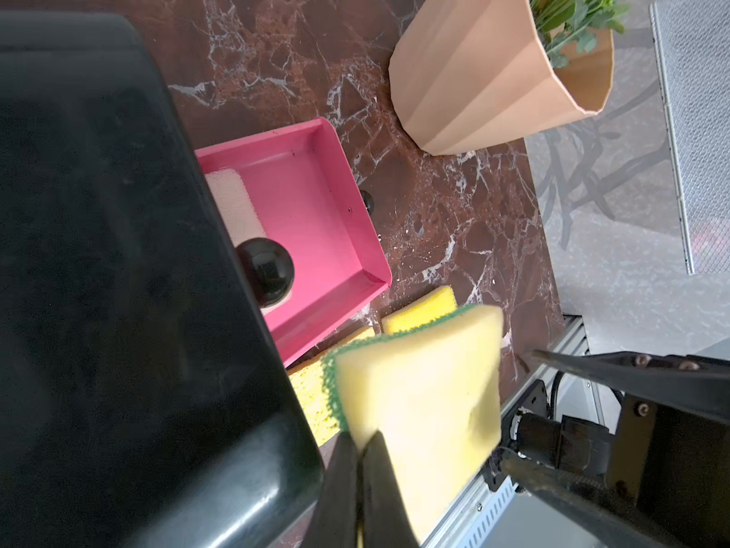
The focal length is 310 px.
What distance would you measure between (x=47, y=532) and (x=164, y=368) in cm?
4.2

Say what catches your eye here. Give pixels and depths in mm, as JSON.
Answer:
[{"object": "pink drawer", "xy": [304, 190], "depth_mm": 313}]

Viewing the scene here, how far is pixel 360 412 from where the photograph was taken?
0.09 metres

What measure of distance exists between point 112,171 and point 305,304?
229mm

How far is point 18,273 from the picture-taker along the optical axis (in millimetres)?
75

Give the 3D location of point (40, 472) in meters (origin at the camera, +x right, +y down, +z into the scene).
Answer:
(-0.081, 0.046, 0.075)

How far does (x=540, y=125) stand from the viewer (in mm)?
319

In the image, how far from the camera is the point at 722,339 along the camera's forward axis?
0.53m

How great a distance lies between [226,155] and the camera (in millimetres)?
248

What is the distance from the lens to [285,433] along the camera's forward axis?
11.3cm

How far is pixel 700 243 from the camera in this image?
42.6 centimetres

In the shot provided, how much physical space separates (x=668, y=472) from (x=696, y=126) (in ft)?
1.83

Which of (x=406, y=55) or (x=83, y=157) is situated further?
(x=406, y=55)

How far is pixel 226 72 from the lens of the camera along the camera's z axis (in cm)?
28.2

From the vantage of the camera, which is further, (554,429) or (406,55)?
(554,429)

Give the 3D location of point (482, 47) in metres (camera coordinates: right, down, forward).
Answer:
(0.105, -0.188, 0.274)

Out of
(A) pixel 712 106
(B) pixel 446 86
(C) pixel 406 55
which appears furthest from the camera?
(A) pixel 712 106

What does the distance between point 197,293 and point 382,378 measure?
0.208ft
